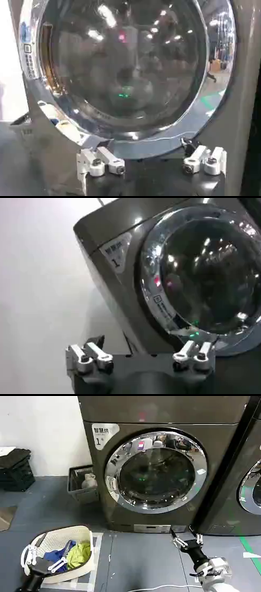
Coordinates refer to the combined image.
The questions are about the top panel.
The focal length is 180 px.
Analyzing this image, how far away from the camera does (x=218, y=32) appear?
0.404 metres

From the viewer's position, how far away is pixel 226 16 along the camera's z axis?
392mm

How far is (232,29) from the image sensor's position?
1.297 ft

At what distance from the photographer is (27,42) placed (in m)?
0.500

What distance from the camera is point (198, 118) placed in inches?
17.06

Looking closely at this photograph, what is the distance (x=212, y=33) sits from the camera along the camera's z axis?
16.02 inches

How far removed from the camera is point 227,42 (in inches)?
15.85

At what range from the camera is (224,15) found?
15.48 inches

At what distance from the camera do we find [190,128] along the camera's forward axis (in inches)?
17.21
